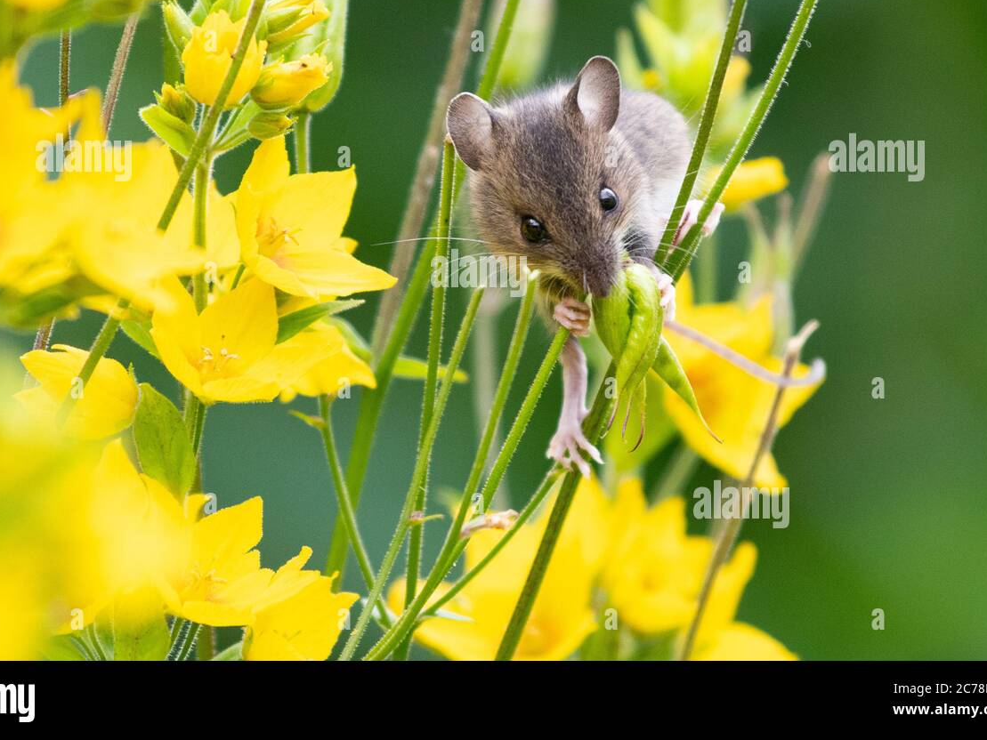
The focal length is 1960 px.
Operator: Roughly how far is the green stem at (x=432, y=371) from the mouse at (x=575, y=201) in the actual scene?
Robot: As the crow flies, the green stem at (x=432, y=371) to the mouse at (x=575, y=201) is 94 millimetres.
Operator: distance from camera to the point at (x=133, y=158)?
Robot: The z-distance from the camera to the point at (x=133, y=158) is 212 millimetres.
Operator: Work out how far the point at (x=60, y=279) is from the green leaf at (x=333, y=31).
Robot: The point at (x=60, y=279) and the green leaf at (x=333, y=31) are 72 millimetres apart.
Operator: The yellow flower at (x=505, y=585) and the hairy stem at (x=416, y=475): distance?
Robot: The real-world distance between the yellow flower at (x=505, y=585) and the hairy stem at (x=416, y=475) is approximately 51 millimetres.
Operator: If I'm looking through this camera, how far away is the mouse at (x=575, y=201)?
Robot: Along the camera's viewing axis, the mouse at (x=575, y=201) is 334 millimetres out.
Operator: Can you tell how far the yellow flower at (x=505, y=585) is from the camera?
Robot: The depth at the yellow flower at (x=505, y=585) is 287 millimetres.
Operator: Between the green stem at (x=432, y=371) and the point at (x=60, y=279), which is further from where the shot was taken?
Robot: Of the point at (x=60, y=279) and the green stem at (x=432, y=371), the more remote from the camera is the green stem at (x=432, y=371).
